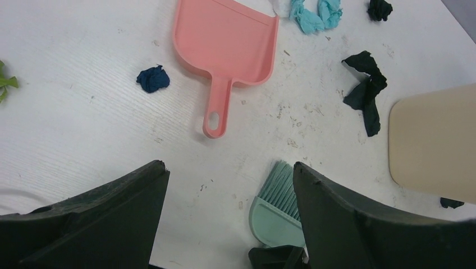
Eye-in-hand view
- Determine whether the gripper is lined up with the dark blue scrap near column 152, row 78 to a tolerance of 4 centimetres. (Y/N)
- N.
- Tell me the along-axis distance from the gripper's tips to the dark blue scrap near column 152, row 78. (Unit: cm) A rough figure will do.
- Measured along the approach axis, the fingertips are short of the dark blue scrap near column 152, row 78 by 15 centimetres.
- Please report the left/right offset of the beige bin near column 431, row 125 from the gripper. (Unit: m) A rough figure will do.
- To be in line with the beige bin near column 431, row 125, the fingertips should slide 0.32 metres right.
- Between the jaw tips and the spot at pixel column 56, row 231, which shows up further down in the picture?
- The spot at pixel column 56, row 231 is further down in the picture.
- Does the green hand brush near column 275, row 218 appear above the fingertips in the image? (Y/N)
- N.
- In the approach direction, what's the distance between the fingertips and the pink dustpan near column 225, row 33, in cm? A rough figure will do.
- Measured along the approach axis, the fingertips are short of the pink dustpan near column 225, row 33 by 24 centimetres.
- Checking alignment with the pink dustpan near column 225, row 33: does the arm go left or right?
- The lateral correction needed for the pink dustpan near column 225, row 33 is to the left.
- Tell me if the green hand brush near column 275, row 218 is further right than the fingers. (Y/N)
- Y.
